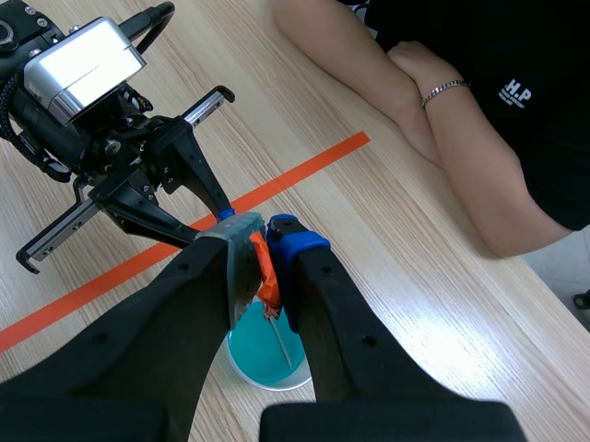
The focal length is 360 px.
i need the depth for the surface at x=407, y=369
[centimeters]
The surface at x=407, y=369 lies at roughly 6.1 cm from the camera.
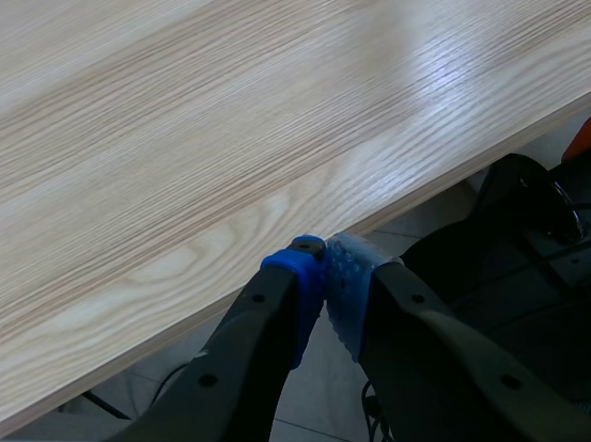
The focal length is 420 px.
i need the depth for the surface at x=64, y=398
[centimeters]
The surface at x=64, y=398 lies at roughly 19.1 cm from the camera.
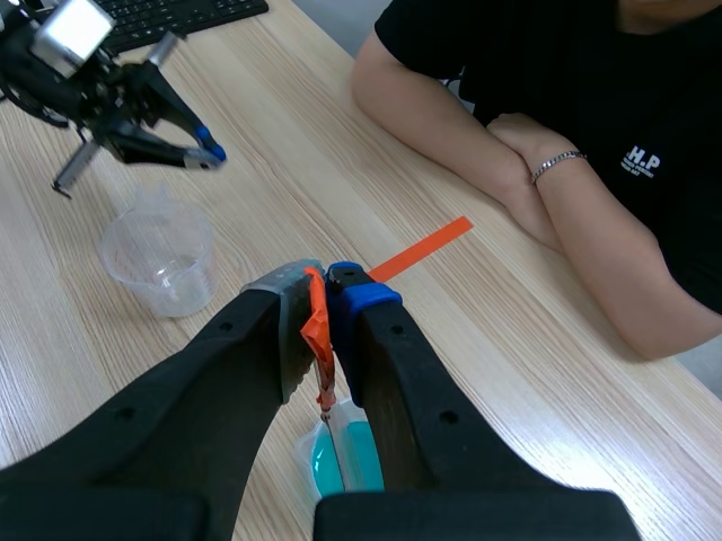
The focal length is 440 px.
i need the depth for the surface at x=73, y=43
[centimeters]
The surface at x=73, y=43 lies at roughly 28.8 cm from the camera.
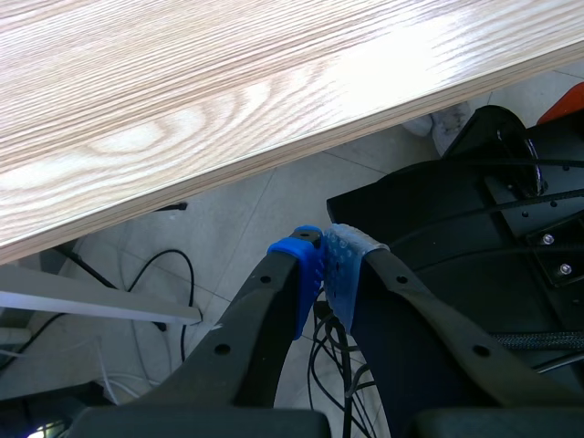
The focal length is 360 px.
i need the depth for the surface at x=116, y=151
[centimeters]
The surface at x=116, y=151 lies at roughly 16.3 cm from the camera.
